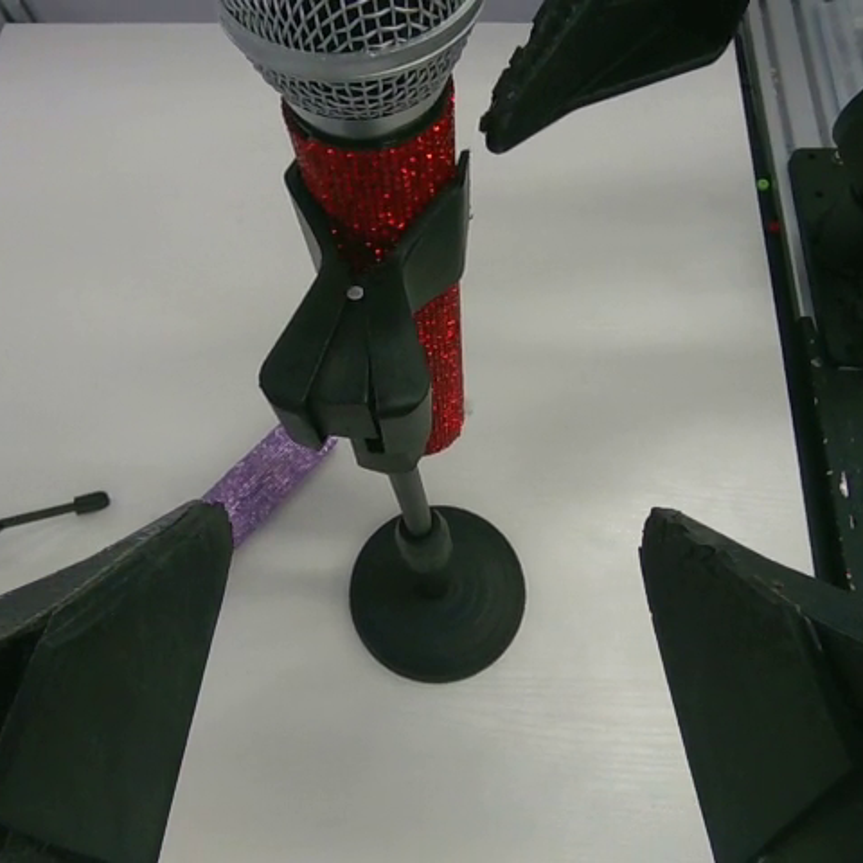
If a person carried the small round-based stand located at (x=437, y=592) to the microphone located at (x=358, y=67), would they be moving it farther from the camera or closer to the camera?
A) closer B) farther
A
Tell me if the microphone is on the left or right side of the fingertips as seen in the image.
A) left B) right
A
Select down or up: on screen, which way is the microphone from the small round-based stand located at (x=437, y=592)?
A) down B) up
B
